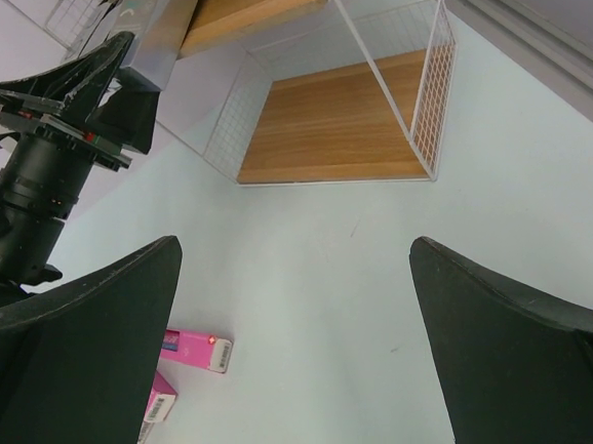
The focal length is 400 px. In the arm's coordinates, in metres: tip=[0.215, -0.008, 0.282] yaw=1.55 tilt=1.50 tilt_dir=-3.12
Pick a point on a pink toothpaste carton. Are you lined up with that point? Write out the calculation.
Pink toothpaste carton: pixel (204, 351)
Where the gripper would land, going straight down: (469, 370)
Error right in the picture: about -0.273 m
Error up in the picture: about 0.043 m
Picture right, in the arm's axes = (cos(yaw), sin(yaw)) = (cos(1.55), sin(1.55)) = (0.021, 1.000)
Picture up, in the arm's axes = (-sin(yaw), cos(yaw)) = (-1.000, 0.021)
Move = error right * picture right + error up * picture up = -0.273 * (0.021, 1.000) + 0.043 * (-1.000, 0.021) = (-0.049, -0.272) m
New position = tip + move = (0.215, -0.008) + (-0.049, -0.272) = (0.166, -0.280) m
Length of the move = sqrt((-0.049)^2 + (-0.272)^2) = 0.276 m
Lined up (within 0.02 m)? 0.276 >= 0.02, so no
